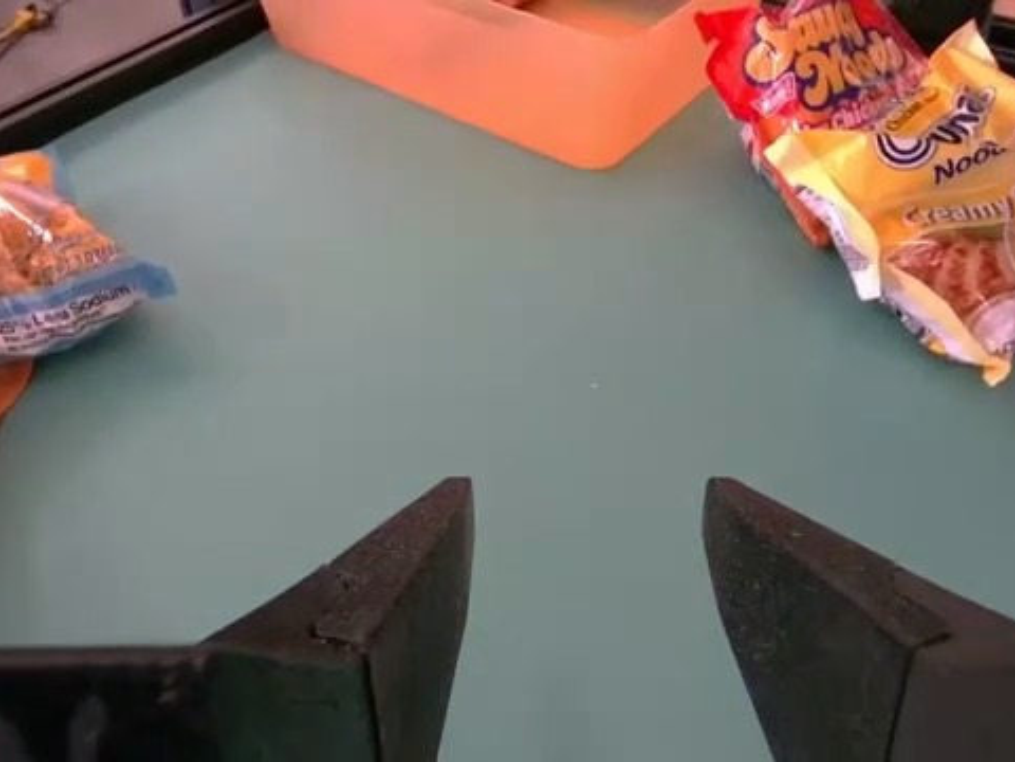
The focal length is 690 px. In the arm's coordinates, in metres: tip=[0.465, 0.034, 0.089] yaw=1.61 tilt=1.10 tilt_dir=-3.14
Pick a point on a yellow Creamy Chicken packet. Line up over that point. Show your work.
Yellow Creamy Chicken packet: pixel (967, 212)
Spot straight below the gripper: (548, 698)
Offset right in the image: about 0.159 m
Offset up in the image: about 0.163 m
Image right, in the arm's axes = (cos(yaw), sin(yaw)) = (cos(1.61), sin(1.61)) = (-0.039, 0.999)
Image up, in the arm's axes = (-sin(yaw), cos(yaw)) = (-0.999, -0.039)
Move = offset right * image right + offset up * image up = 0.159 * (-0.039, 0.999) + 0.163 * (-0.999, -0.039) = (-0.169, 0.152) m
New position = tip + move = (0.465, 0.034) + (-0.169, 0.152) = (0.296, 0.186) m
Distance to move = sqrt((-0.169)^2 + 0.152^2) = 0.227 m
Lined up to begin with (within 0.02 m)? 0.227 >= 0.02, so no
